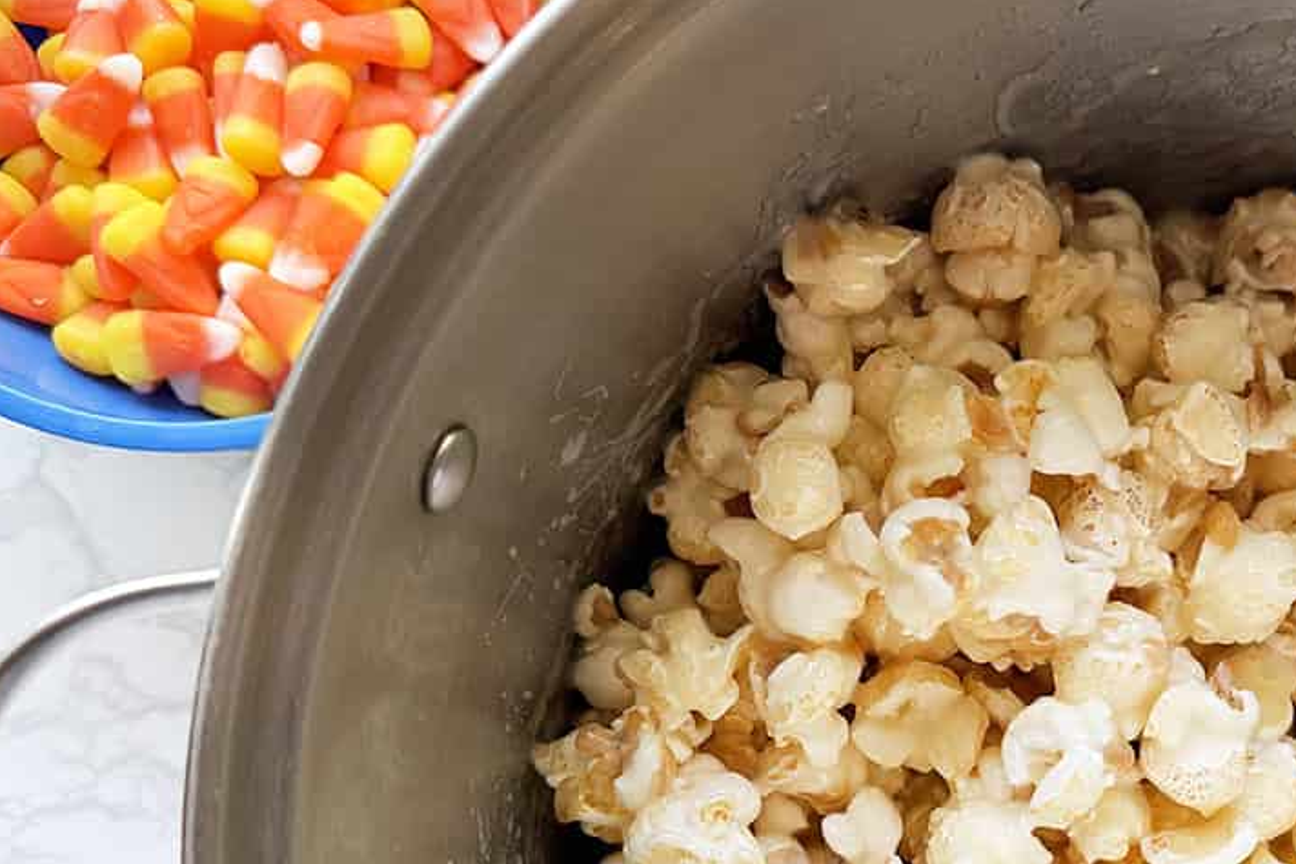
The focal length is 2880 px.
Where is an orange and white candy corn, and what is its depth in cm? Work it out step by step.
Position in the image: (164, 342)
Endpoints: (102, 350), (237, 335)
Span in the image = sqrt((237 - 102)^2 + (350 - 335)^2) = 136 px
True span: about 2.1 cm
Distance from the camera = focal length * true span / span in the image = 2880 * 2.1 / 136 = 44.5 cm
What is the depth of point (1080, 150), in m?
0.427
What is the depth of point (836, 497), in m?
0.410
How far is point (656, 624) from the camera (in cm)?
42.6
